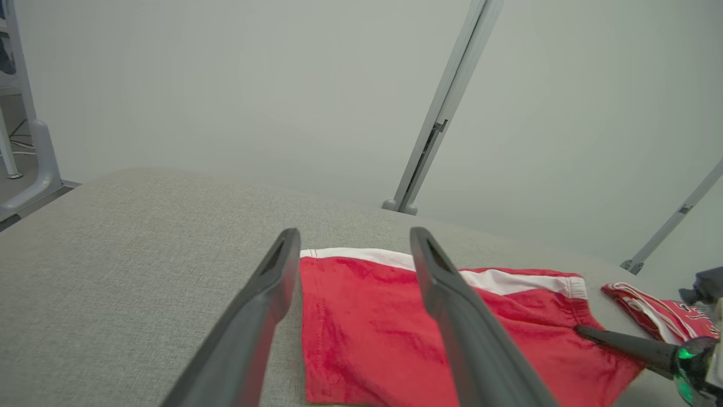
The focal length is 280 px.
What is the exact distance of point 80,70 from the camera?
1.972 ft

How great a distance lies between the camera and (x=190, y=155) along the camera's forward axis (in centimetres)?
72.8

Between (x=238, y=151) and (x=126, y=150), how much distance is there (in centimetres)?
28.6

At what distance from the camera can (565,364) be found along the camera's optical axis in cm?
24.9

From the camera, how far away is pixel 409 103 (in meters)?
0.707

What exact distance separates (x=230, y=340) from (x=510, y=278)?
320 mm

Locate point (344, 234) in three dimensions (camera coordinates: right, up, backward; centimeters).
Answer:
(-2.1, -5.0, -38.0)

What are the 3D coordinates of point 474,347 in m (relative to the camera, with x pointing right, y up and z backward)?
(0.026, -0.034, -0.062)

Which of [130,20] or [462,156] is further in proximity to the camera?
[462,156]

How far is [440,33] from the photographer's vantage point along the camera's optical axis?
0.632 metres

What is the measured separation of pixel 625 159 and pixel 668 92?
20.7 centimetres

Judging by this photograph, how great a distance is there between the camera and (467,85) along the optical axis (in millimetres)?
696

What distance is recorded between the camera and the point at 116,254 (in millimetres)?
256

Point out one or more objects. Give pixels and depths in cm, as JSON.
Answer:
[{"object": "garment", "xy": [367, 323], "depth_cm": 23.4}]

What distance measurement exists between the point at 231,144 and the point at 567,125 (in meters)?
0.914

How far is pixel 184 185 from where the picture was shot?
39.8 centimetres

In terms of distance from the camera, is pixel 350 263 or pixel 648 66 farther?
pixel 648 66

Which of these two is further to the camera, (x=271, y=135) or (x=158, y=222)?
(x=271, y=135)
